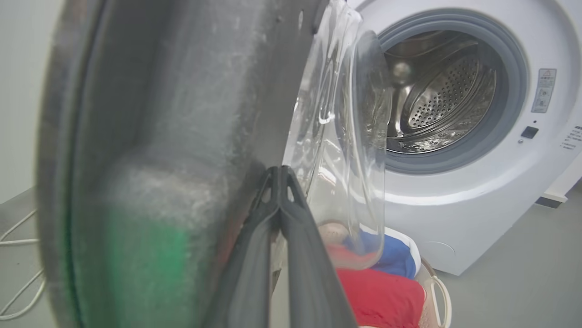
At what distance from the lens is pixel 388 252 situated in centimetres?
53.7

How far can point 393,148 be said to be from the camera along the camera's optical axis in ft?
1.802

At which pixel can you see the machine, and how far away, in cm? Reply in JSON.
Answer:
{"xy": [455, 205], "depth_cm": 52.3}

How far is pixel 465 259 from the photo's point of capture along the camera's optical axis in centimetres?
59.8

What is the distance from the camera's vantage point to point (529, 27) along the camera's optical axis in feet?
1.115

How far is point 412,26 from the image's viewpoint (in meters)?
0.398

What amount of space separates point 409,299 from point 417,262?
84 millimetres

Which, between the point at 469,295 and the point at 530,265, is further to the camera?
the point at 530,265

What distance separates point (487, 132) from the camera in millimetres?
449

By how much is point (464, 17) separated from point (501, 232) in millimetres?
504

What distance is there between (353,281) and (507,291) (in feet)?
1.797

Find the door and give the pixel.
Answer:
[182, 114]

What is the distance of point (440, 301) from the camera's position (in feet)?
1.487

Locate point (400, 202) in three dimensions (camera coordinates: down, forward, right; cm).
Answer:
(11.5, 56.7, 28.5)

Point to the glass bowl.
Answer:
[345, 137]

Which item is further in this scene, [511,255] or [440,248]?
[511,255]

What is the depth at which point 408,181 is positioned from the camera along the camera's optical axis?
1.794ft

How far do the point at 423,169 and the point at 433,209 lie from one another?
11.0 centimetres

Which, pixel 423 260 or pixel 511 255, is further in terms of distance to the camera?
pixel 511 255

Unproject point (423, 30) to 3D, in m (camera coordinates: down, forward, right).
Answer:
(-0.230, 0.395, 0.244)
